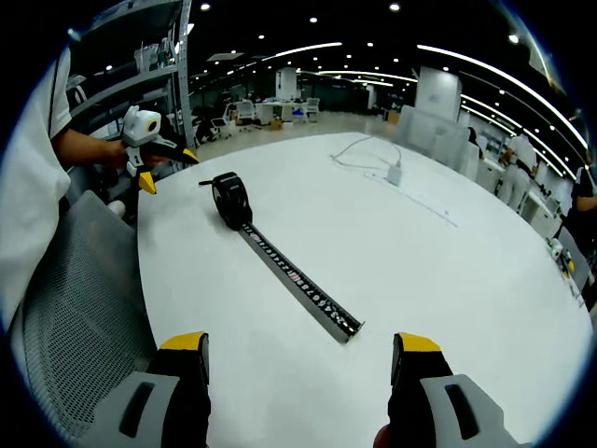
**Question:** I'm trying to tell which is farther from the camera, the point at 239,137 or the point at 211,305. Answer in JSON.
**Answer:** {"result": "point at 239,137"}

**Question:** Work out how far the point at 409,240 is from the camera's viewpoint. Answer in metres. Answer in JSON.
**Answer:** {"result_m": 0.31}

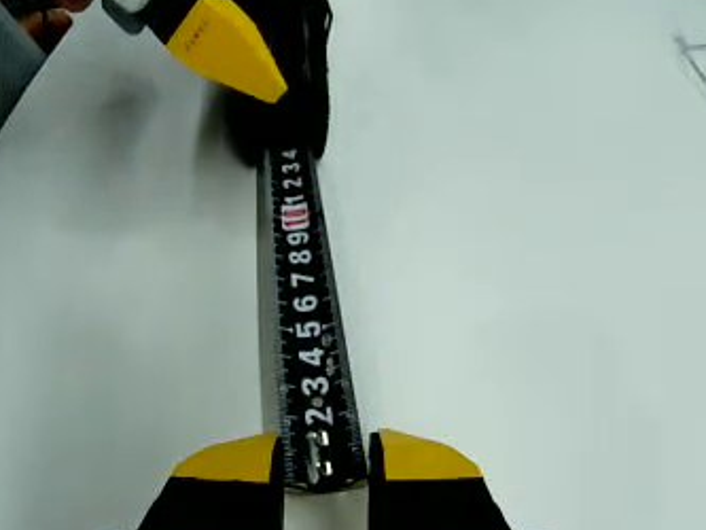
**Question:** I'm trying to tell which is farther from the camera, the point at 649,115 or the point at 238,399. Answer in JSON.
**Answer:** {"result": "point at 649,115"}

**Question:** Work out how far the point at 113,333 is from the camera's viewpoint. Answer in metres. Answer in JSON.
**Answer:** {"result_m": 0.15}

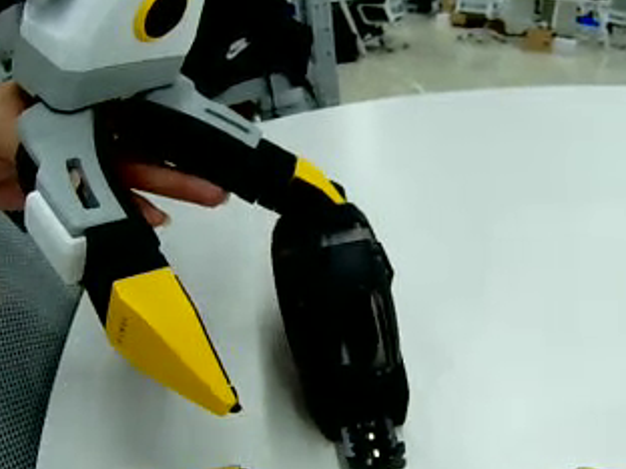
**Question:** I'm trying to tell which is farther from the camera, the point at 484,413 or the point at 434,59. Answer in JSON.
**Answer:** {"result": "point at 434,59"}

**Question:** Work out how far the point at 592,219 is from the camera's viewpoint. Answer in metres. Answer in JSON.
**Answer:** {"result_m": 0.27}

